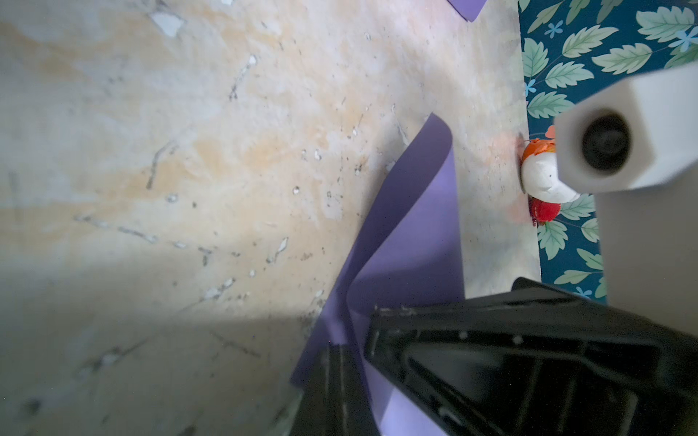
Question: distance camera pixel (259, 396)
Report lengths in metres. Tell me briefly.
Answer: Roughly 0.079 m.

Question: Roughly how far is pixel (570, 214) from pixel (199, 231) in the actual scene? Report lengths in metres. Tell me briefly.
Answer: Close to 0.638 m.

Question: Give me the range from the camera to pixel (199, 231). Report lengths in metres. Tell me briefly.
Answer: 0.071 m, roughly.

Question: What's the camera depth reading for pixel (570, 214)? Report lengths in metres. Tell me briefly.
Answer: It's about 0.475 m away.

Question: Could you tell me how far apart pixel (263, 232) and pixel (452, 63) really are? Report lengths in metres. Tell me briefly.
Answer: Somewhere around 0.221 m.

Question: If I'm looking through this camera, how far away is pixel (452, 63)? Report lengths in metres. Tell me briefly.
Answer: It's about 0.211 m away.

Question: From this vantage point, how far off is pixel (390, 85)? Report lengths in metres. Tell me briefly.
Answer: It's 0.142 m away.

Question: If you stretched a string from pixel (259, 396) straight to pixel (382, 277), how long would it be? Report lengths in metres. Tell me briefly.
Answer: Around 0.062 m.

